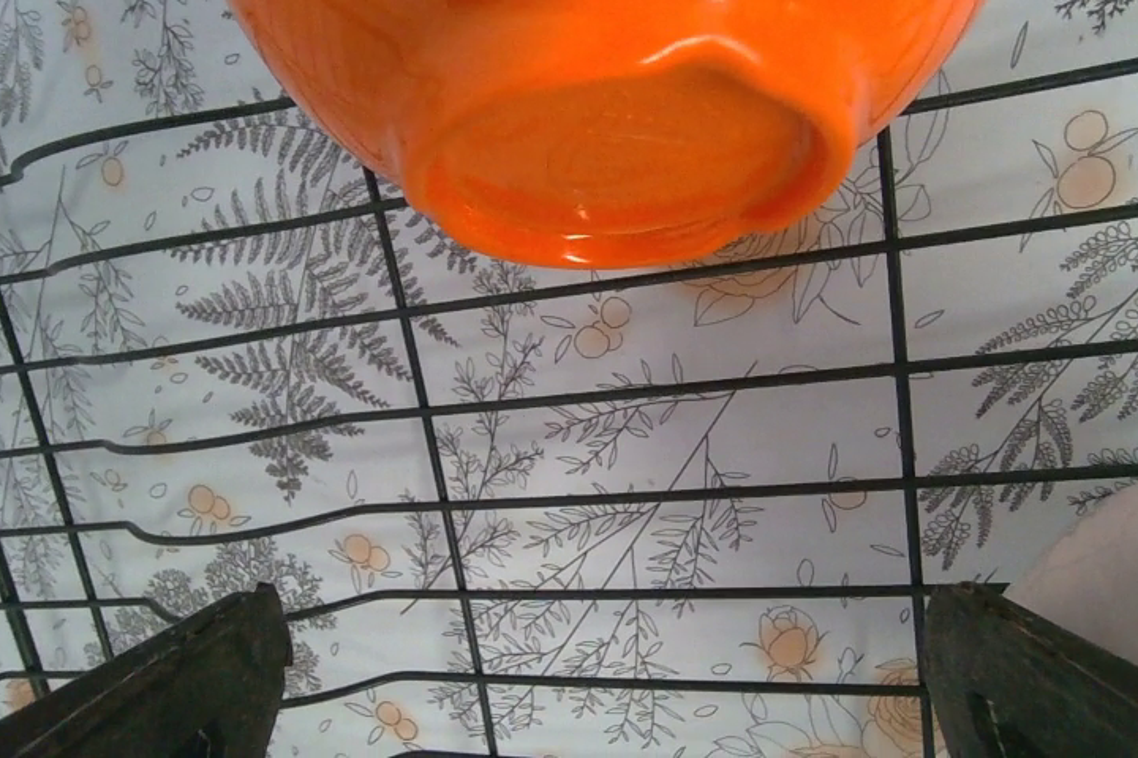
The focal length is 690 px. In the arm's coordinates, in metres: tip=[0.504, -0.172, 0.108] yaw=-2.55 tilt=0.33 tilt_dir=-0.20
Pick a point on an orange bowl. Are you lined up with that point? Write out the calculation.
Orange bowl: at (607, 133)
Where the gripper would land: (685, 436)
Gap right in the image ≈ 0.002 m
Gap up in the image ≈ 0.065 m
Image right, in the arm's axes = (cos(yaw), sin(yaw)) = (cos(-2.55), sin(-2.55)) = (-0.830, -0.558)
Image up, in the arm's axes = (-sin(yaw), cos(yaw)) = (0.558, -0.830)
Move = gap right × image right + gap up × image up = 0.002 × (-0.830, -0.558) + 0.065 × (0.558, -0.830) = (0.035, -0.055) m
New position = tip + move = (0.504, -0.172) + (0.035, -0.055) = (0.539, -0.227) m
Length of the move = √(0.035² + (-0.055)²) = 0.065 m
Lined up (within 0.02 m)? 0.065 ≥ 0.02, so no
